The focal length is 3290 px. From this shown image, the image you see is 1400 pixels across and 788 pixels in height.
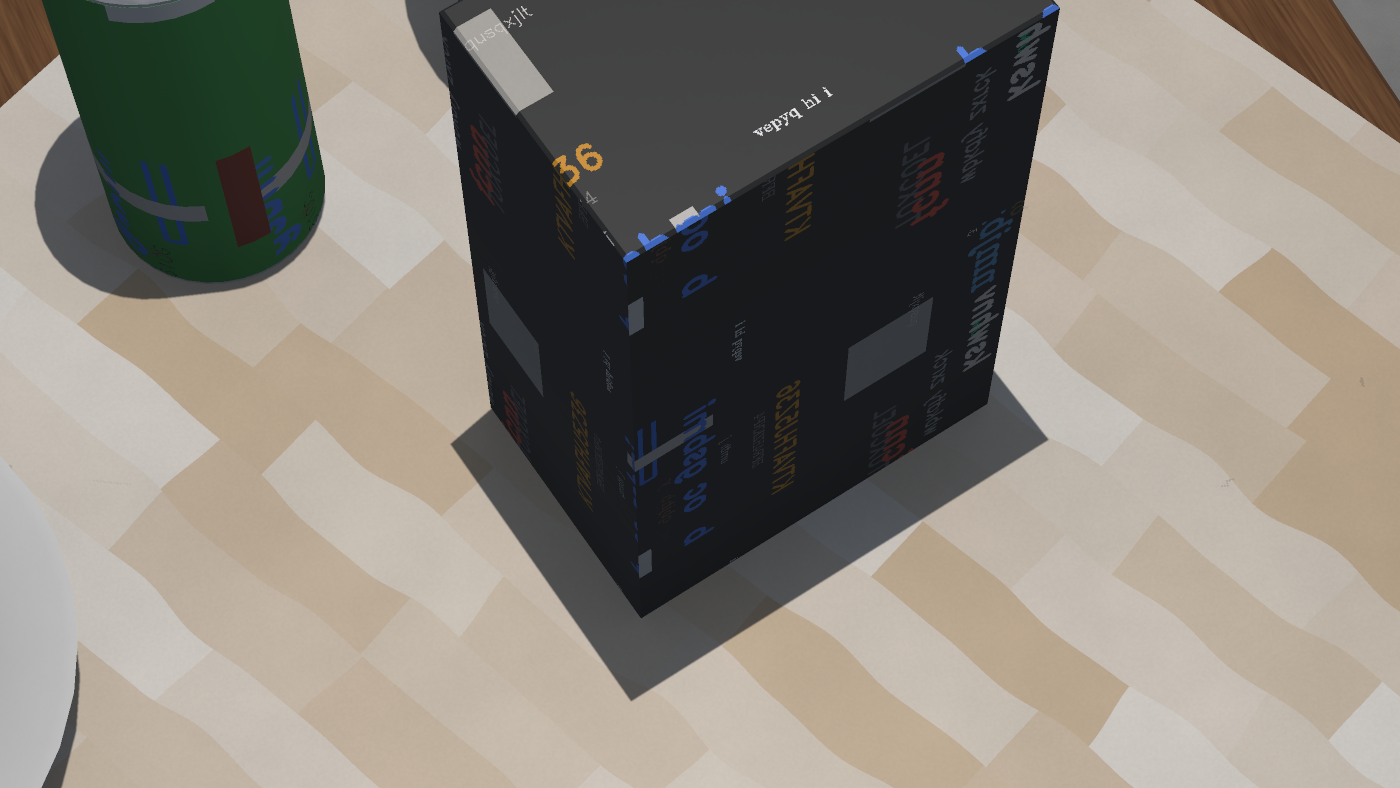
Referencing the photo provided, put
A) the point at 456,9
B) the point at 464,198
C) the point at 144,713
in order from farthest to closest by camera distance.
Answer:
the point at 144,713
the point at 464,198
the point at 456,9

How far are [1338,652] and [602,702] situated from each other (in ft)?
0.564

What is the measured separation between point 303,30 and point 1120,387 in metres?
0.227

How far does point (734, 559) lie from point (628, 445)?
0.095 metres

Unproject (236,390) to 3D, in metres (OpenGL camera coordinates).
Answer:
(-0.112, 0.001, -0.797)

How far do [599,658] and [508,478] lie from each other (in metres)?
0.051

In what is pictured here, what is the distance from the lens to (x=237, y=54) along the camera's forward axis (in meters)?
0.723

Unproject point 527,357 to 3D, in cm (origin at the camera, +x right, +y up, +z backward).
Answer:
(-3.8, 0.8, -72.9)

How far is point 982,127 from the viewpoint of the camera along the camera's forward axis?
65.9cm

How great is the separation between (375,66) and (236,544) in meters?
0.135

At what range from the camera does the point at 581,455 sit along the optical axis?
73.3 cm

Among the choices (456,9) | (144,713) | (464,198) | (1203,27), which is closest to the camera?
(456,9)

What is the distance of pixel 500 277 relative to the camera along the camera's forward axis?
710 mm

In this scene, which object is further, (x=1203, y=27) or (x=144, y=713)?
(x=1203, y=27)

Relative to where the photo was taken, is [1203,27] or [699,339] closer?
[699,339]

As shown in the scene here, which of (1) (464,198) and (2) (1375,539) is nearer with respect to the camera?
(1) (464,198)

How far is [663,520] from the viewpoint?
728 millimetres

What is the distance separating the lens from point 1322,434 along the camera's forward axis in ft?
2.599

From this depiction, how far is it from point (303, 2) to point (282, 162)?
86 millimetres

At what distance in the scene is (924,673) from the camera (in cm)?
76.6

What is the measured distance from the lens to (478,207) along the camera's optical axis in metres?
0.693

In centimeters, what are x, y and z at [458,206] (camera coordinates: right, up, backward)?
(-6.0, 4.7, -81.9)

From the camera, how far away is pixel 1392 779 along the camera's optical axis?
754mm
